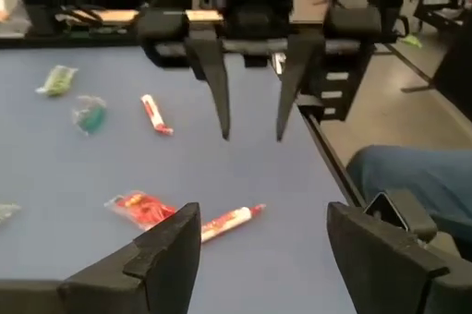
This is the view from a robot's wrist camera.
Input: Which side, left or right, should the arm veer to avoid clipping the red packet at x=143, y=208? Format: JSON
Output: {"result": "right"}
Input: Sweeping your eyes across the image from left to right, which do you reach first, the stick at x=229, y=220 or the red packet at x=143, y=208? Format: JSON
Output: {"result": "the red packet"}
